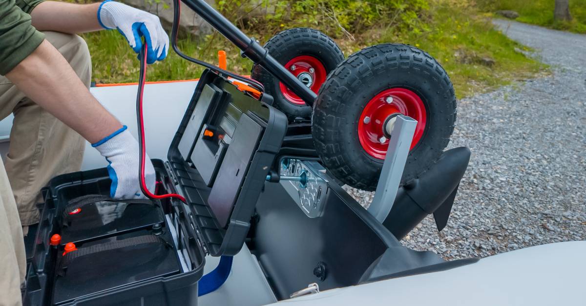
What's the z-distance of the metal transom plate at (306, 187) from the camera? Measure in cm. Number only.
107.7

Can you tell how far the outboard motor at (429, 194) is from the camera? Measure in cm. Number only.
107.4

Depth reading at the point at (353, 225)? Measure in cm. Number only.
93.9

The open toolbox lid at (223, 160) and the point at (69, 142): which is further from the camera?
point at (69, 142)

how far apart the metal transom plate at (306, 187) and the outboard motor at (429, 194)
Measure in cm. Number only.
23.3

Find the depth of the white knit glove at (125, 165). Measure in cm. Number only.
107.7

Compared with the point at (254, 171), is the point at (25, 200) closer to the camera? Write 1 for yes and 0 for no.
0

Can you measure the point at (69, 142) to the white knit glove at (125, 165)? Measure in cm. Number only.
23.4

